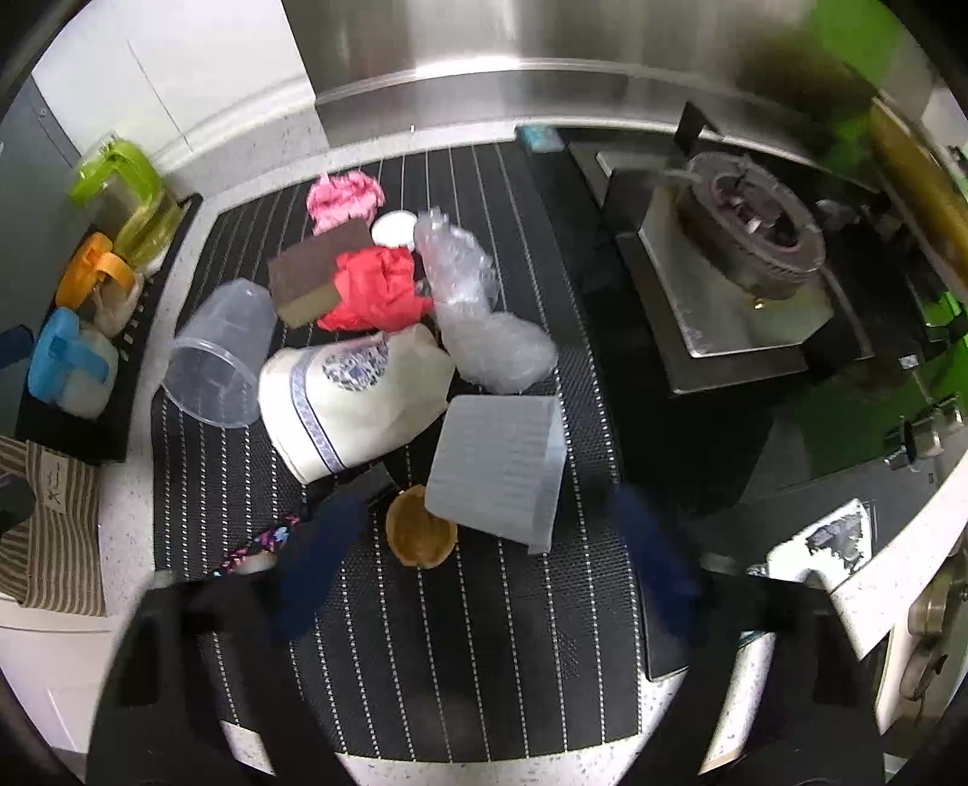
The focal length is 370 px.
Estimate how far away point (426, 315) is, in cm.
17.8
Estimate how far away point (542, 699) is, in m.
0.136
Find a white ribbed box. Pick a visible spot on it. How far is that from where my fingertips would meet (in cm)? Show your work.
Where the fingertips would meet: at (487, 495), depth ~ 12.9 cm
White ribbed box: at (499, 459), depth ~ 10.9 cm
Ahead = object depth - fingertip depth = 10.9 - 12.9 = -2.0 cm
Right of the fingertips ~ 0.3 cm
Down from the fingertips ~ -1.7 cm
Distance = sqrt(ahead**2 + right**2 + down**2) = sqrt((-2.0)**2 + 0.3**2 + (-1.7)**2) = 2.6 cm
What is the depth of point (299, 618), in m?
0.062
